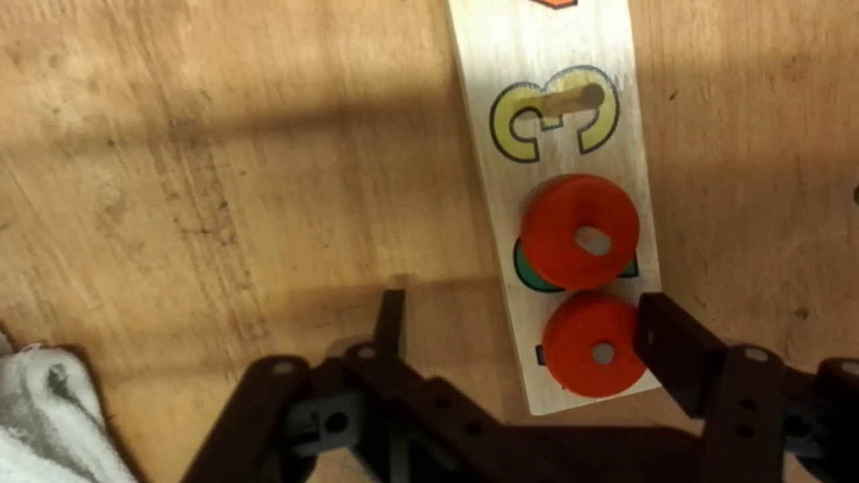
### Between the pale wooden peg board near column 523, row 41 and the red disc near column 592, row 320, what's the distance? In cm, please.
9.4 cm

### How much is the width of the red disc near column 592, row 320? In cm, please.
3.0 cm

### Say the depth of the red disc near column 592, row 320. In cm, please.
16.3 cm

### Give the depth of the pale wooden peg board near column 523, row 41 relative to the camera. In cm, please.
15.8 cm

